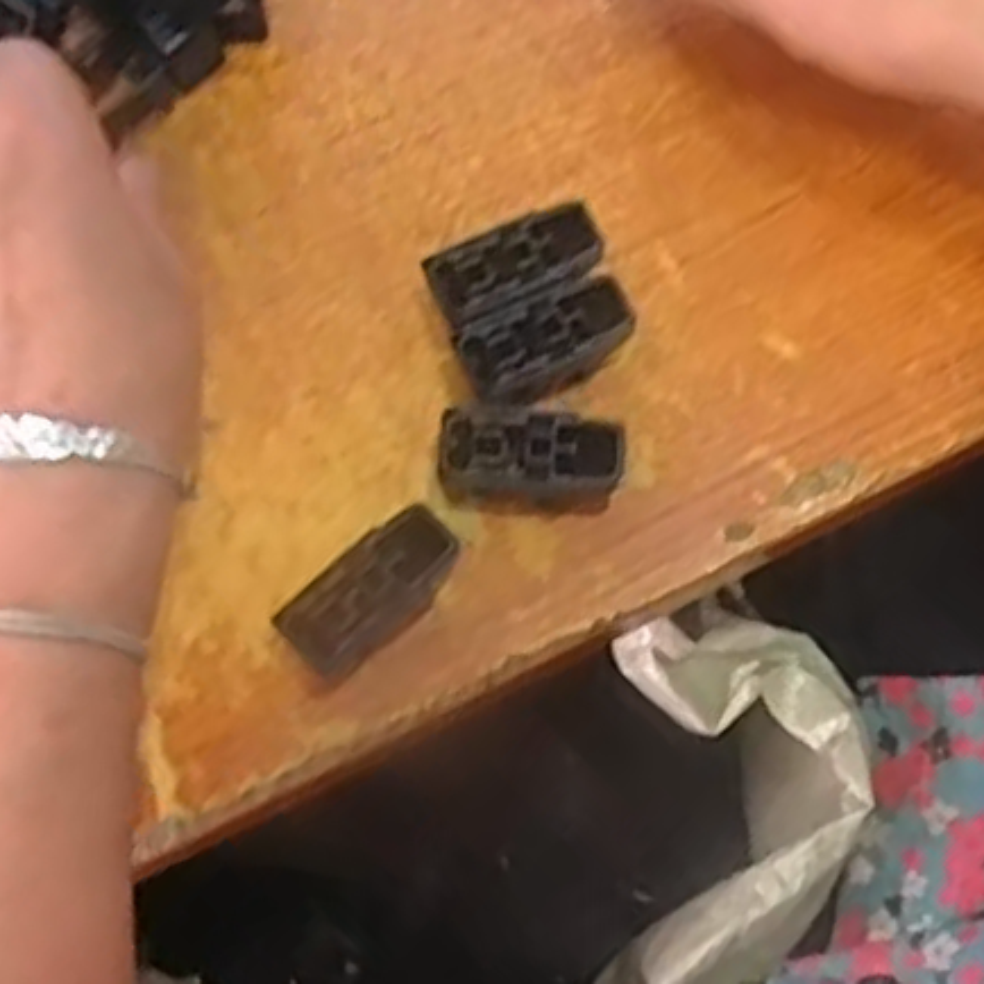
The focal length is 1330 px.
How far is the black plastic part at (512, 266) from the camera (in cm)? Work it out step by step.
Edge pixels: (432, 297), (596, 223)
Actual size ≈ 5.1 cm
Size in pixels = sqrt((596 - 432)^2 + (297 - 223)^2) = 180 px
Distance from the camera = focal length * actual size / size in pixels = 1330 * 5.1 / 180 = 37.7 cm
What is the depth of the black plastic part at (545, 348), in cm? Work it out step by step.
Edge pixels: (467, 381), (630, 306)
Actual size ≈ 5.0 cm
Size in pixels = sqrt((630 - 467)^2 + (381 - 306)^2) = 179 px
Distance from the camera = focal length * actual size / size in pixels = 1330 * 5.0 / 179 = 37.2 cm
